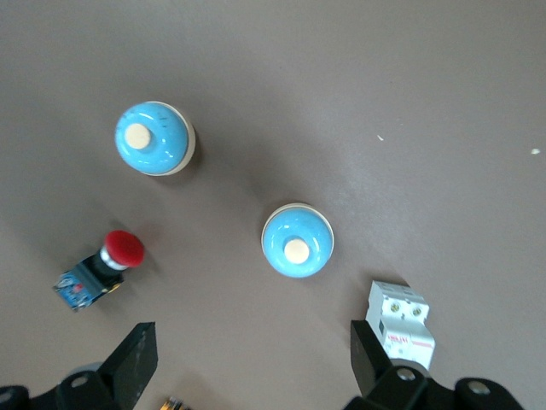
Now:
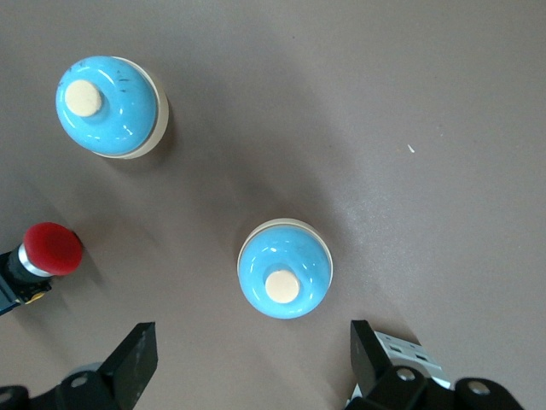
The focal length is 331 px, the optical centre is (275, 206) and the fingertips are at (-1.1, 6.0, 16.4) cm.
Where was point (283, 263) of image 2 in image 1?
[295, 234]
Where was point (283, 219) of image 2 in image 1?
[291, 204]
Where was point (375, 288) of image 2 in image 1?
[368, 247]
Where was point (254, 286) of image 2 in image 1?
[276, 255]
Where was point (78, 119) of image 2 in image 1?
[135, 151]
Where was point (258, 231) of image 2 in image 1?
[274, 215]
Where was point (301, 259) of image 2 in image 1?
[308, 230]
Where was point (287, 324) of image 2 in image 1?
[305, 281]
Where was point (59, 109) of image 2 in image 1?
[119, 146]
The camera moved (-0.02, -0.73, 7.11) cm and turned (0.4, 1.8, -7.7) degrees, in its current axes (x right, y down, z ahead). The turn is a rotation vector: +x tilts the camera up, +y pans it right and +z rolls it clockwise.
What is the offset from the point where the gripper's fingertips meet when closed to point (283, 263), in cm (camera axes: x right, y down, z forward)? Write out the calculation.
In image 1: (295, 234)
Lens distortion: small
With the camera's turn undone = (295, 234) rotated by (-0.4, -1.8, 7.7) degrees = (281, 238)
Disparity in y = 238 - 263 = -25 px
Pixels from centre = 238 - 206 = 32 px
Depth = (focal length * move down - pixels from centre * move ahead) / disparity = (331 * (-0.73) - 32 * 7.11) / (-25) = (-241.63 - 227.52) / (-25) = -469.15 / (-25) = 18.8 cm
Right of the camera = (x - centre x) * depth / focal length = (283 - 275) * 18.8 / 331 = 0.5 cm
Down from the camera = (y - centre y) * depth / focal length = (263 - 206) * 18.8 / 331 = 3.2 cm
From the fingertips = (right, down, depth) - fingertips = (0.5, 3.2, 18.8) - (-1.1, 6.0, 16.4) = (1.6, -2.8, 2.4) cm
If I closed now, would that point be between the fingertips? no
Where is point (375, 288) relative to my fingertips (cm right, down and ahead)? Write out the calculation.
In image 1: (368, 247)
Lens distortion: small
With the camera's turn undone = (368, 247) rotated by (-0.4, -1.8, 7.7) degrees = (351, 260)
Disparity in y = 260 - 288 = -28 px
Pixels from centre = 260 - 206 = 54 px
Depth = (focal length * move down - pixels from centre * move ahead) / disparity = (331 * (-0.73) - 54 * 7.11) / (-28) = (-241.63 - 383.94) / (-28) = -625.57 / (-28) = 22.3 cm
Right of the camera = (x - centre x) * depth / focal length = (375 - 275) * 22.3 / 331 = 6.7 cm
Down from the camera = (y - centre y) * depth / focal length = (288 - 206) * 22.3 / 331 = 5.5 cm
From the fingertips = (right, down, depth) - fingertips = (6.7, 5.5, 22.3) - (-1.1, 6.0, 16.4) = (7.8, -0.5, 5.9) cm
If I closed now, would that point be between the fingertips? no
